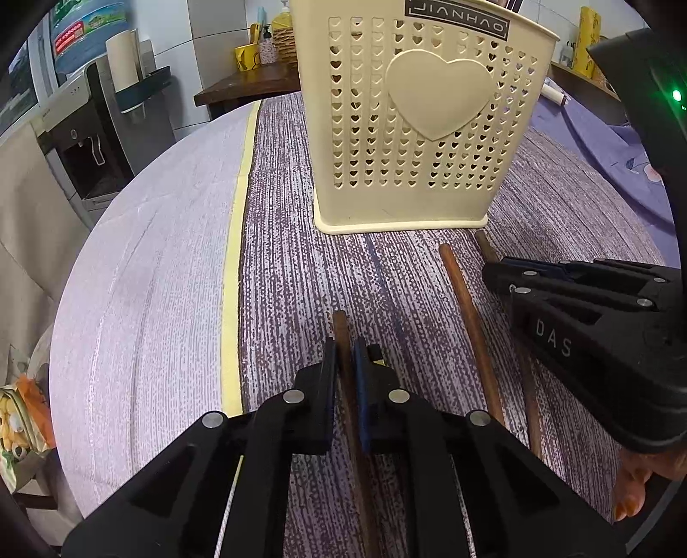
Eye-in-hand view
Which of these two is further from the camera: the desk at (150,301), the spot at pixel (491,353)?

the desk at (150,301)

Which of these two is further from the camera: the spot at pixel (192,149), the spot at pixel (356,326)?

the spot at pixel (192,149)

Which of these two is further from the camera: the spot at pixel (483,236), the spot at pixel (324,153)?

the spot at pixel (483,236)

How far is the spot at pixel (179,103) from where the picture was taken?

~59.0 centimetres

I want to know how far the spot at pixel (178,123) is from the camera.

~65.2 centimetres

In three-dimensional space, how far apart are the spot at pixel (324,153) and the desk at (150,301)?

~14.8 centimetres

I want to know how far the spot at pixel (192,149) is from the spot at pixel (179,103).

~60.5 centimetres

